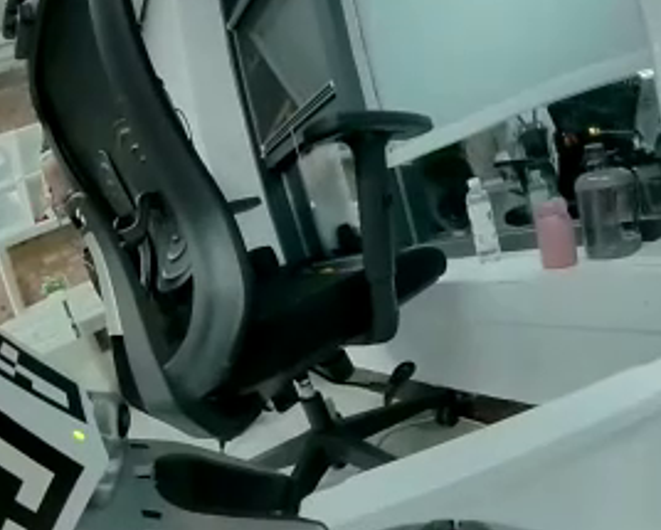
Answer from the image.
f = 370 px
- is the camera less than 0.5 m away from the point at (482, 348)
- no
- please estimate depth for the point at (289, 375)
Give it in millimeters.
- about 507 mm
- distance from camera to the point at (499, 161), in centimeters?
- about 106.3 cm
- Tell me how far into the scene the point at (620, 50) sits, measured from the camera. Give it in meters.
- about 0.620 m
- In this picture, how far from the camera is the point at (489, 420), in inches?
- about 30.9 in
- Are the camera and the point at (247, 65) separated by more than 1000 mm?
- yes
